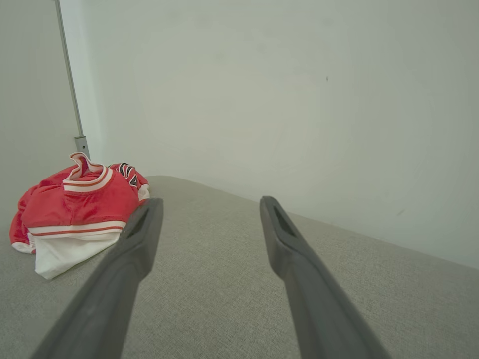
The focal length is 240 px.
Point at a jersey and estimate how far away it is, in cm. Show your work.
Location: (75, 205)
Opposite edges: (32, 253), (127, 164)
Size in the image = √((127 − 32)² + (253 − 164)²) = 130 px
Real size ≈ 20.4 cm
Depth = focal length × real size / size in the image = 240 × 20.4 / 130 = 37.7 cm
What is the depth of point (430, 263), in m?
0.324
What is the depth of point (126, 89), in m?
0.903
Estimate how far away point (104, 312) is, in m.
0.066
